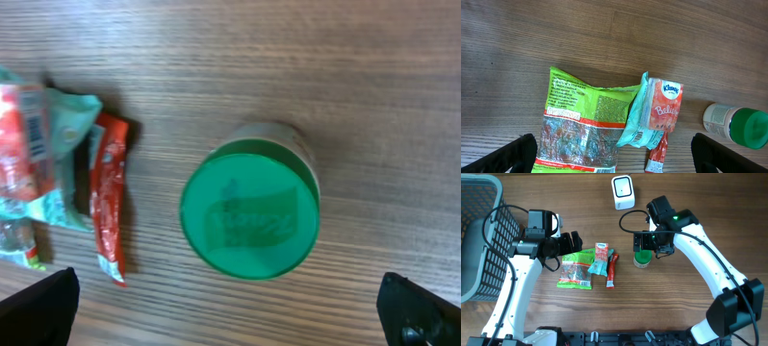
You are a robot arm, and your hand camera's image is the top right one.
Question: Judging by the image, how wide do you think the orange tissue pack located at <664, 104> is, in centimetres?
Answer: ~5.4cm.

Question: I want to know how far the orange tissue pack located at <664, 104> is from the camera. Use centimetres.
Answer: ~21.8cm.

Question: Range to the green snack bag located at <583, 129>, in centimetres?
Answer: ~23.3cm.

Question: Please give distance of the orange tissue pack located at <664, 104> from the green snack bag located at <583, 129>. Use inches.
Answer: ~4.9in.

